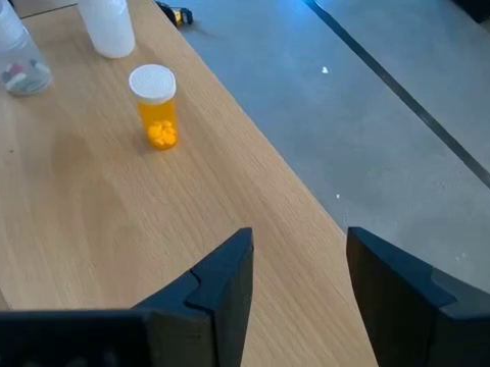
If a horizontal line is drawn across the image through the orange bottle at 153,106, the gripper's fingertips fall below it.
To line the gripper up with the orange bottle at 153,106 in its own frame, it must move 1 inch up.
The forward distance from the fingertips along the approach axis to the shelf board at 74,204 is 4 inches.
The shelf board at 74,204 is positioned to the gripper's left.
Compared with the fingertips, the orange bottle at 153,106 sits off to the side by 3 inches left.
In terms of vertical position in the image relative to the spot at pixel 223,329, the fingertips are further up.
